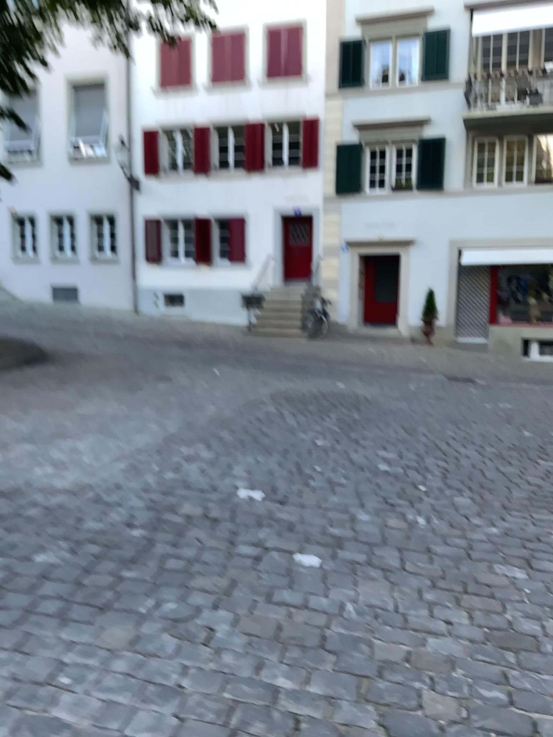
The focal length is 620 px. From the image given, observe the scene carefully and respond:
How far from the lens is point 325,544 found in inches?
121

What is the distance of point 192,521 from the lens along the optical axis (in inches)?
129

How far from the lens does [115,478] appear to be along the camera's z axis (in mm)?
3895

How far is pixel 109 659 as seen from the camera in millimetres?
2045

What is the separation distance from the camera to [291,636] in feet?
7.40

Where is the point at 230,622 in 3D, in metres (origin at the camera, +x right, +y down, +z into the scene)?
(-0.17, 0.98, 2.32)

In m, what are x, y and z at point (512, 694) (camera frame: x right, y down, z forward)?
(0.77, 1.08, 2.01)

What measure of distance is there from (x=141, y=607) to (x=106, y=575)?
314mm

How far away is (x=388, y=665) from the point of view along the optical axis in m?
2.13

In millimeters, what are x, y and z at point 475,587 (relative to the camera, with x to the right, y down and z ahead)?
(886, 1006, 2742)

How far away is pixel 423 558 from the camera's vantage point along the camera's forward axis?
300 centimetres

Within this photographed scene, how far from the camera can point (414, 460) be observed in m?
4.78

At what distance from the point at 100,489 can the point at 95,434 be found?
1.30 m

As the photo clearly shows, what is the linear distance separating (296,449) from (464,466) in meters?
1.29

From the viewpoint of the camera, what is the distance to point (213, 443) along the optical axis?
4.91 meters

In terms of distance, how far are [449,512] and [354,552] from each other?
36.1 inches

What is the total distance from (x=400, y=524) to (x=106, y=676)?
1.92m
